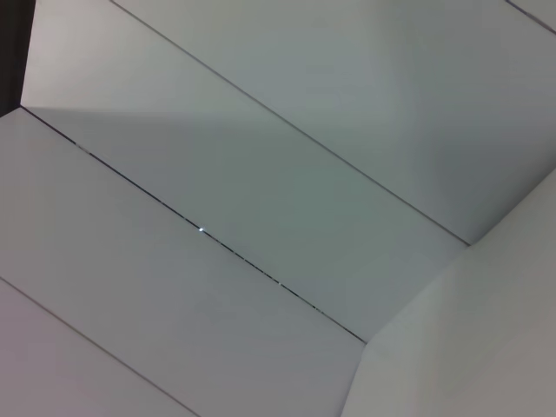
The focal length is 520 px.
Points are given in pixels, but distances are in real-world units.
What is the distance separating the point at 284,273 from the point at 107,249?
0.41m

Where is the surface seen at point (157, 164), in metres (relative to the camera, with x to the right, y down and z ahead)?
(-0.289, -0.106, 1.213)

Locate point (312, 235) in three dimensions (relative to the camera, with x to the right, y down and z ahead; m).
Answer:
(0.066, 0.057, 1.178)

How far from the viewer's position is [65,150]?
4.160ft

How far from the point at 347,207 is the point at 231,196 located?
268 millimetres

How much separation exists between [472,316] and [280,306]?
1.723 ft

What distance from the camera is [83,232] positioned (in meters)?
1.17

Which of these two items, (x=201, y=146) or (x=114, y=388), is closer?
(x=114, y=388)

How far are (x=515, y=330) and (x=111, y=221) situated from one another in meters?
0.87

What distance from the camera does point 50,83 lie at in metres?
1.19

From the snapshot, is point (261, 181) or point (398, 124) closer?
point (398, 124)

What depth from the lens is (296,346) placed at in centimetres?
121.8

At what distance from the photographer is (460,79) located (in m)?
0.90

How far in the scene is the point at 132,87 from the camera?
3.682ft

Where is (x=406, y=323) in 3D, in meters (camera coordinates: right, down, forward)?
(0.262, 0.241, 1.126)

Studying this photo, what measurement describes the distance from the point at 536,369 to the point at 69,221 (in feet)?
3.14

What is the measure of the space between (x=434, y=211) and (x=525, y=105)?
258 mm

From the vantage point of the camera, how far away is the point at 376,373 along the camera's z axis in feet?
3.63

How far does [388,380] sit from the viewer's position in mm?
1016

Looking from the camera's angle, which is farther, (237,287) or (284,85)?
(237,287)

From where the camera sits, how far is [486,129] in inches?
36.51
